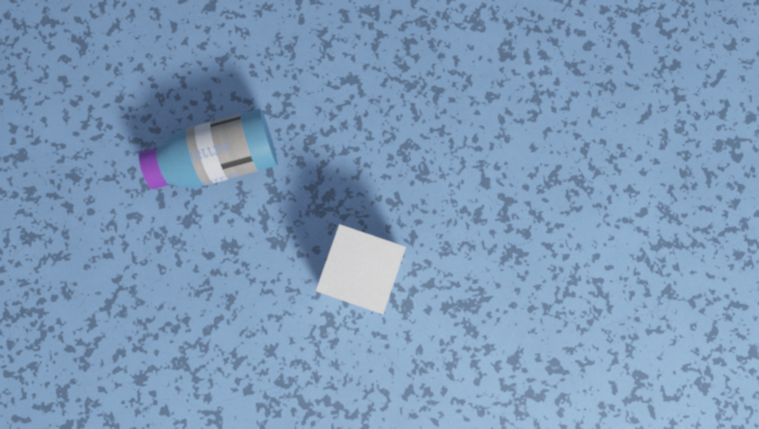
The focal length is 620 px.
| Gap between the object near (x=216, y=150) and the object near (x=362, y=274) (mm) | 70 |
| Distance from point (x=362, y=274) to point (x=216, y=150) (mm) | 141 |
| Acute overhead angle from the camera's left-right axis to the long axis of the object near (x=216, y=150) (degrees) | 16 |
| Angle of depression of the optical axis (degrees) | 82 |
